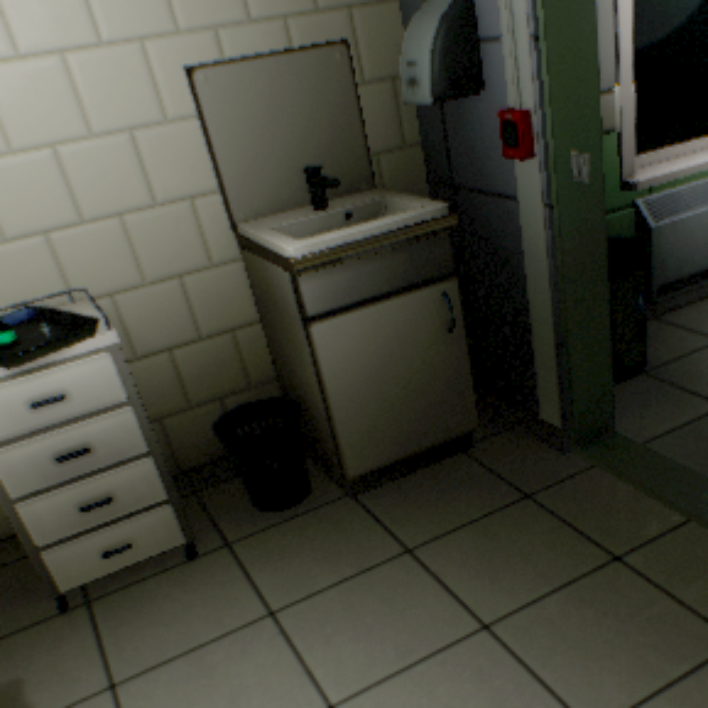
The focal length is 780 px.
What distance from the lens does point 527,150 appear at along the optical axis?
264 centimetres

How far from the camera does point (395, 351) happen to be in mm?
2896

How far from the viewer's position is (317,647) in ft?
7.42

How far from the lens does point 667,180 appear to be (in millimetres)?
3801

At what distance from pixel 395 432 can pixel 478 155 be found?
105 cm

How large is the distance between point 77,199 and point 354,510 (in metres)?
1.41

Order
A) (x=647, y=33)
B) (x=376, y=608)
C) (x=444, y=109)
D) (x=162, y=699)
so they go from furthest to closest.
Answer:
1. (x=647, y=33)
2. (x=444, y=109)
3. (x=376, y=608)
4. (x=162, y=699)

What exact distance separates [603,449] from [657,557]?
679 mm

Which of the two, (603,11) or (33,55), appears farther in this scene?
(603,11)

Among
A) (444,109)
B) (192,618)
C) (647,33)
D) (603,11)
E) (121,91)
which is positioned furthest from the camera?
(647,33)

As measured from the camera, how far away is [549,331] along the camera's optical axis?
287 cm

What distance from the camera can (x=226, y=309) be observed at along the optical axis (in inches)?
127

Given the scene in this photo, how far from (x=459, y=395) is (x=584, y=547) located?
0.85 m

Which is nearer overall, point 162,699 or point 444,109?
point 162,699

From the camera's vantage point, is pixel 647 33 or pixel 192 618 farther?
pixel 647 33

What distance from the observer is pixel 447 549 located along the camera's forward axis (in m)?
2.58

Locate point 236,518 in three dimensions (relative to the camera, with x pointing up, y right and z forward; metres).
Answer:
(-0.66, -0.44, 3.08)

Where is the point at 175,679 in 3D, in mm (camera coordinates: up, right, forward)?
(-971, -521, 2276)

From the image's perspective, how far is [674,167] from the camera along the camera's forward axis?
152 inches

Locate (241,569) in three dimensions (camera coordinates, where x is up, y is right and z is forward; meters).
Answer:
(-0.77, -0.38, 2.74)

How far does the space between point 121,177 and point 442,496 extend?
157 cm

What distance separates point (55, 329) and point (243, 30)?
1.22 meters

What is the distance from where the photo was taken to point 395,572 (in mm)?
2525
